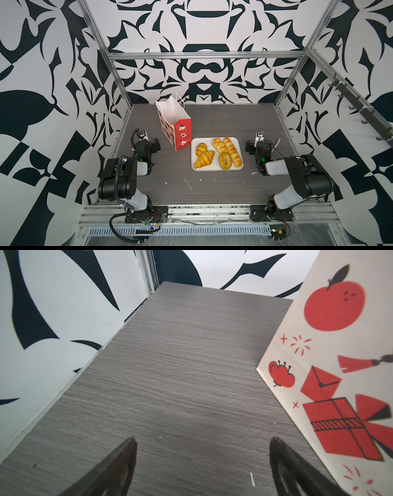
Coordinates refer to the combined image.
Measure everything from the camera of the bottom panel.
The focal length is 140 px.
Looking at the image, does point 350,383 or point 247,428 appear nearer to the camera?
point 350,383

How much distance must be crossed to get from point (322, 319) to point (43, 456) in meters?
0.293

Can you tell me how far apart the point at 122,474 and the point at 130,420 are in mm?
88

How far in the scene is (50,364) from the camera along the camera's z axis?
0.224 meters

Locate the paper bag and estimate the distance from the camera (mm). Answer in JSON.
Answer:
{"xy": [331, 382], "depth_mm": 121}

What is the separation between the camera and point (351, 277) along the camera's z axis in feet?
0.319

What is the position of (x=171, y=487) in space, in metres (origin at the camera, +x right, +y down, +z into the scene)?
(-0.028, 0.103, 0.126)

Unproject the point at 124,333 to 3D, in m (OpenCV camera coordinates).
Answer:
(-0.145, -0.061, 0.258)

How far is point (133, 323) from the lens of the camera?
10.86 inches

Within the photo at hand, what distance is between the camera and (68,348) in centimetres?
24.7

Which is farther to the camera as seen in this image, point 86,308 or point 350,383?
point 86,308

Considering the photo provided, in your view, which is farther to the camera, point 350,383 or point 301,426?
point 301,426

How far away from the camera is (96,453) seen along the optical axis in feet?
0.464

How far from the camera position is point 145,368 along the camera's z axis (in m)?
0.211

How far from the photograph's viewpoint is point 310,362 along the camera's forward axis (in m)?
0.136

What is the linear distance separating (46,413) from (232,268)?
0.453 metres

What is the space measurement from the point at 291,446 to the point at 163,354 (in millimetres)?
209

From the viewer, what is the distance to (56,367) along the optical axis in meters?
0.233
